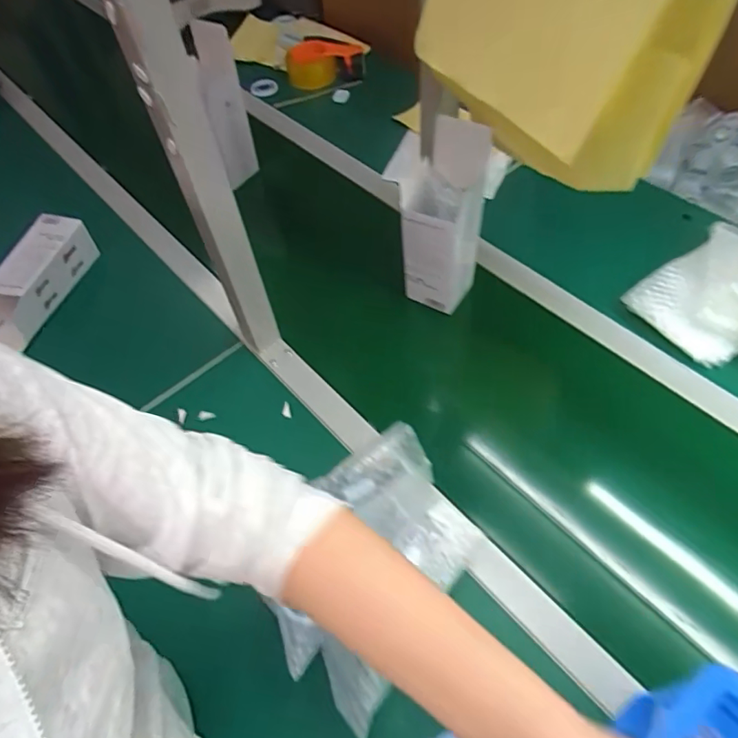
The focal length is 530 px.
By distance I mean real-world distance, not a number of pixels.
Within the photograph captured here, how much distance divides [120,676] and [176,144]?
0.413 m

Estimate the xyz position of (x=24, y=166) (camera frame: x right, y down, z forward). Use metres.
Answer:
(-0.654, -0.385, 1.014)

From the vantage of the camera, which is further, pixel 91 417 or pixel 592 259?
pixel 592 259

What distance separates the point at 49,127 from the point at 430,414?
3.089 feet

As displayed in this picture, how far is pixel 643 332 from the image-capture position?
707mm

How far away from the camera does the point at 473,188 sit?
65.3cm

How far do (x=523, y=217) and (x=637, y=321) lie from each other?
0.420 m

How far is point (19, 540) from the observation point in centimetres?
19.1

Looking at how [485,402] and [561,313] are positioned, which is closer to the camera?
[561,313]

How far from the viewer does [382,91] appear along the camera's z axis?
1043 mm

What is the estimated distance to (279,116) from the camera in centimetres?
102.8

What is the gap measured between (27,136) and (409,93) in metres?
0.750

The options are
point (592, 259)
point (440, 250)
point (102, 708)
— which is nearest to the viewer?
point (102, 708)

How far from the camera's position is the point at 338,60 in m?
1.075

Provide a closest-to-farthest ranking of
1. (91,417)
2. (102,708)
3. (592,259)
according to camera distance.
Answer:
(102,708) < (91,417) < (592,259)

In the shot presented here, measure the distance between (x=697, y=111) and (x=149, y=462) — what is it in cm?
170.1

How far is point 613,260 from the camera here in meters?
1.023

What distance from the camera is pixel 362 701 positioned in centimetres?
44.3

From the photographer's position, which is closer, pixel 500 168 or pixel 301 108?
pixel 500 168

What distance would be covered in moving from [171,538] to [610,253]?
3.241ft

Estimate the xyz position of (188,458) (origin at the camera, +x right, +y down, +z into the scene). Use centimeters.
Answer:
(-9.8, 4.9, 29.1)

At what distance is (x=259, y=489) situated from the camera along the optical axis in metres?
0.316

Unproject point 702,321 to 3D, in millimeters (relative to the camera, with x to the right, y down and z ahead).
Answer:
(415, -59, 665)
